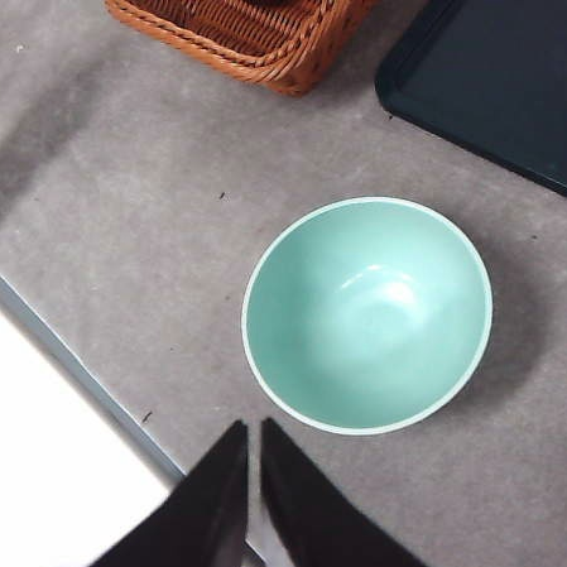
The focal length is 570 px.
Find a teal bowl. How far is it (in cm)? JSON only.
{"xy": [365, 316], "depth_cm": 32.8}
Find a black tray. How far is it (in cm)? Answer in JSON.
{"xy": [532, 82], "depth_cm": 33.3}
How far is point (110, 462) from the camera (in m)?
0.363
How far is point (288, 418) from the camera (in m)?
0.332
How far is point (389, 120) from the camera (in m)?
0.365
